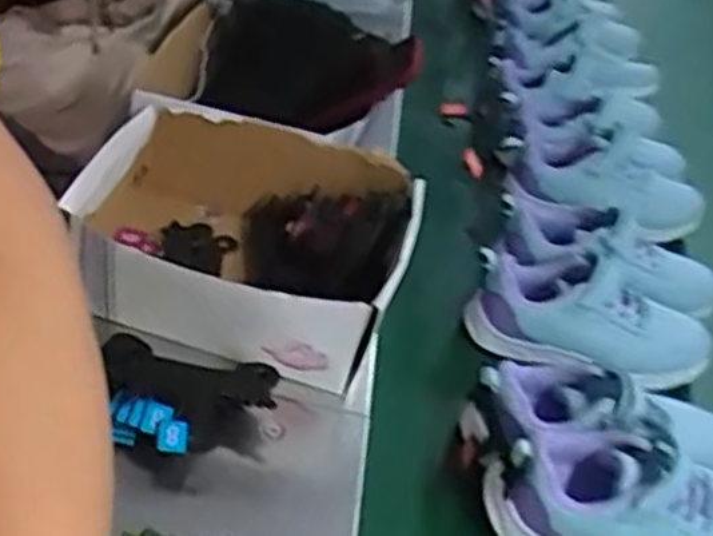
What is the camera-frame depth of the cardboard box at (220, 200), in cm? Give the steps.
Edge pixels: (60, 200), (398, 284)
Real span parallel to the image plane ~ 27.2 cm
Span in the image = sqrt((398 - 60)**2 + (284 - 200)**2) = 348 px
Focal length ~ 910 px
Distance = focal length * real span / span in the image = 910 * 27.2 / 348 = 71.1 cm
